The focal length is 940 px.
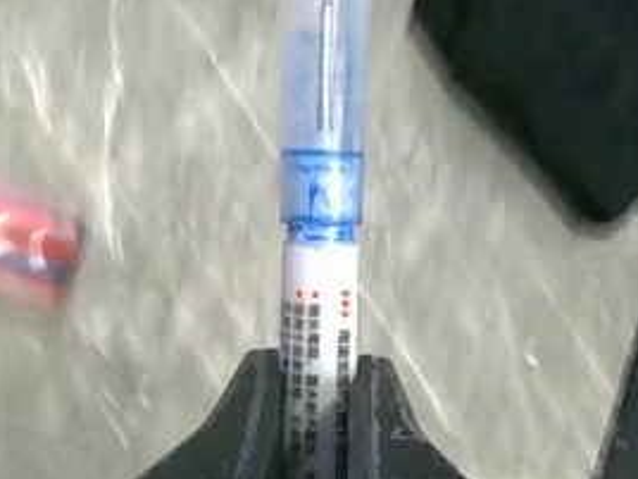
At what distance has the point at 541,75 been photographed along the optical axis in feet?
1.966

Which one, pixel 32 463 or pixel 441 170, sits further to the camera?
pixel 441 170

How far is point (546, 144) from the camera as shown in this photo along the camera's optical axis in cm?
59.1

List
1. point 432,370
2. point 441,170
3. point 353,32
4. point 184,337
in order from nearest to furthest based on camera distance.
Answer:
point 353,32 → point 184,337 → point 432,370 → point 441,170

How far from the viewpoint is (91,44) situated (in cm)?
47.7

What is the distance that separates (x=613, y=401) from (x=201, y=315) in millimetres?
283

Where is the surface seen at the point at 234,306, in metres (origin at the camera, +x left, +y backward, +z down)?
(0.041, -0.464, 0.033)

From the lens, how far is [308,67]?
127 millimetres

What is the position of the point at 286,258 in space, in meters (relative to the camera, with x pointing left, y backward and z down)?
(0.004, -0.131, 0.003)

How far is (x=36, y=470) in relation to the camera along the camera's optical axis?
387 millimetres

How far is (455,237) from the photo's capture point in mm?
561

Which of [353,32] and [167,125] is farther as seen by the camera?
[167,125]

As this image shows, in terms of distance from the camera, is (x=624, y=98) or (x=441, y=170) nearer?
(x=441, y=170)

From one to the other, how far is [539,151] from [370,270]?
6.17 inches

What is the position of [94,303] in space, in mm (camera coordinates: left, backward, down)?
(101, -427, 29)

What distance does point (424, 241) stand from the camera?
0.546 metres

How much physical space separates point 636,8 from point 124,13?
411 mm

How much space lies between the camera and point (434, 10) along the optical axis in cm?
61.3

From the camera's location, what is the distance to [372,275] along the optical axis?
51.6cm

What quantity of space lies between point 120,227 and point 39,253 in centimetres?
7.3

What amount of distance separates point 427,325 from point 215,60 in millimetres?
187

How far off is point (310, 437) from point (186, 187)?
0.379 m

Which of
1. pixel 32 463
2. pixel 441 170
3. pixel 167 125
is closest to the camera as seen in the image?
pixel 32 463
